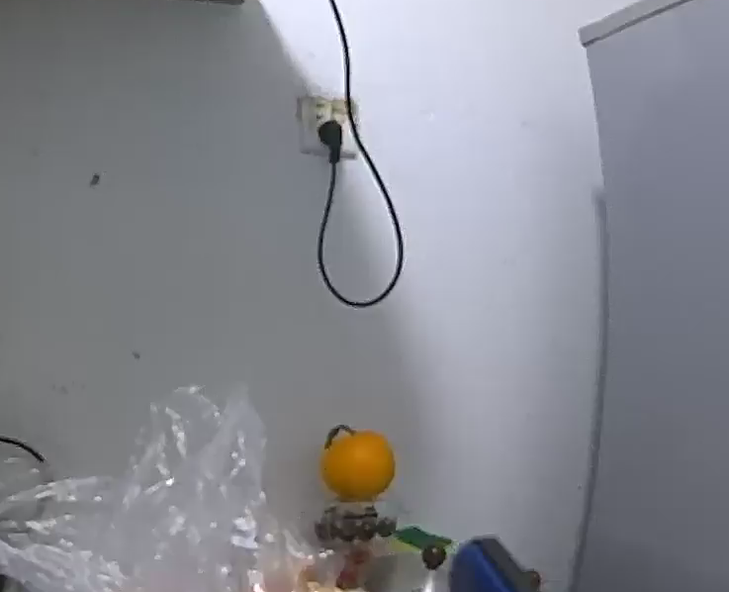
Input: What is the distance between the camera and the spot at pixel (99, 457)?
Output: 0.728 meters
Input: From where the camera stands, is the spot at pixel (92, 175) or the spot at pixel (459, 255) closer?
Output: the spot at pixel (92, 175)
Input: What depth does the camera see the spot at pixel (338, 474) at?
Output: 0.752 meters
Input: From this vantage point, how far off is the spot at pixel (371, 80)?
Output: 0.928 meters
Input: Now determine: the spot at pixel (192, 299) or the spot at pixel (96, 509), which is farther from the camera?
Output: the spot at pixel (192, 299)
